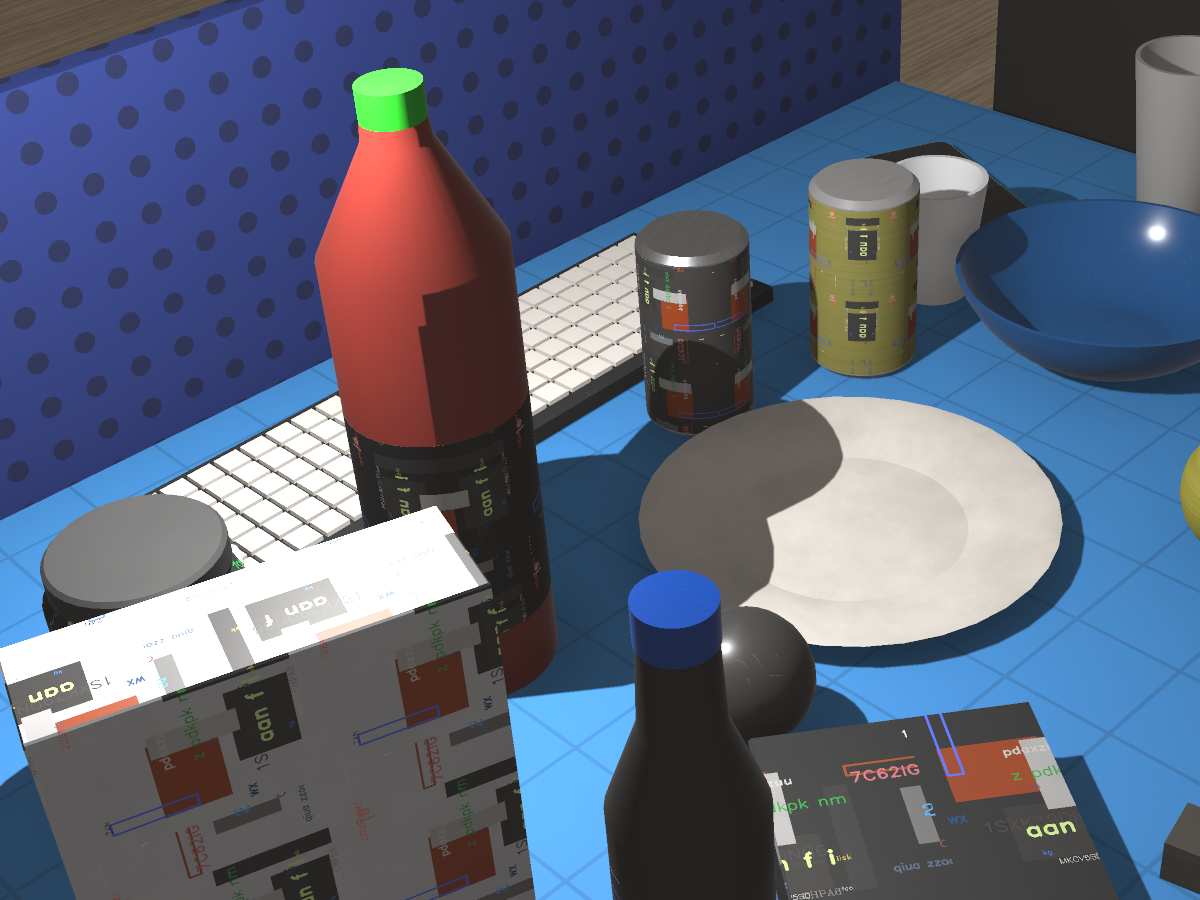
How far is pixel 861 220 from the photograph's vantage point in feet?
3.402

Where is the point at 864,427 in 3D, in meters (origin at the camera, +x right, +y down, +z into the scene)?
(0.155, -0.013, 1.038)

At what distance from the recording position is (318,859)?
26.78 inches

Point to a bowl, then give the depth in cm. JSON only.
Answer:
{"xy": [1090, 286], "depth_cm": 115.5}

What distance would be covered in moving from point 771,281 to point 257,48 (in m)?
0.380

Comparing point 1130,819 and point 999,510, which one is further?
point 999,510

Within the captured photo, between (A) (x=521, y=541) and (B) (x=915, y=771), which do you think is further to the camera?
(A) (x=521, y=541)

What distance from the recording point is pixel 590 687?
88.5cm

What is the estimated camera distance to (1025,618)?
2.963 ft

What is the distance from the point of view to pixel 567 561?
971 millimetres

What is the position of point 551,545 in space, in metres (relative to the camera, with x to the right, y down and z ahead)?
(-0.027, 0.053, 0.984)

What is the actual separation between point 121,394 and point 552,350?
267 millimetres

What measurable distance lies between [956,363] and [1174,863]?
16.83 inches

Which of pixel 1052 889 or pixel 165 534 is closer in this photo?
pixel 1052 889

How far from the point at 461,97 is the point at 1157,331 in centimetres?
47.4

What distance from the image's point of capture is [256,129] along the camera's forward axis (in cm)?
107.2

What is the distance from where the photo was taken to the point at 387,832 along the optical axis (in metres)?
0.689

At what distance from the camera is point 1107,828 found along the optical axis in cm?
78.2
